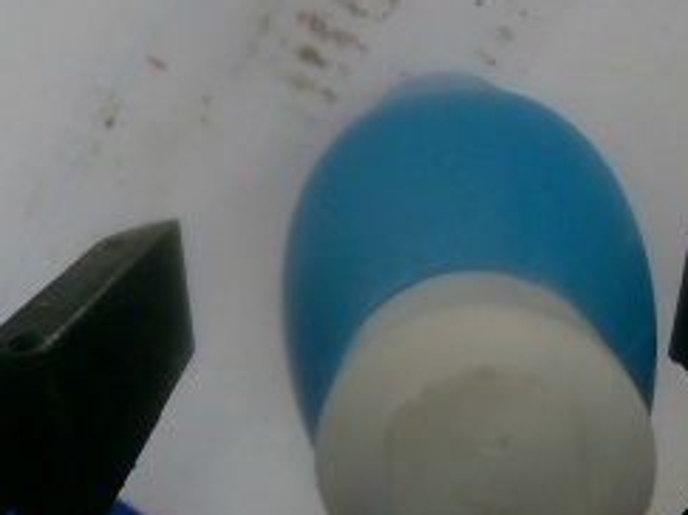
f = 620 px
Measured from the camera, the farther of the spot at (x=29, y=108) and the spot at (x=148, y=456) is the spot at (x=148, y=456).
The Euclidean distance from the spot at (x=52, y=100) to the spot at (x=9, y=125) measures 2 cm.
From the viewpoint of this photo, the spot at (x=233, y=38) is 23 cm away.
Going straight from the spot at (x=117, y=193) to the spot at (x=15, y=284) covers 6 cm.
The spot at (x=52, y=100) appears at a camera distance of 25 cm.
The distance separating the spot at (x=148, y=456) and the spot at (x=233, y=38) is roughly 19 cm.
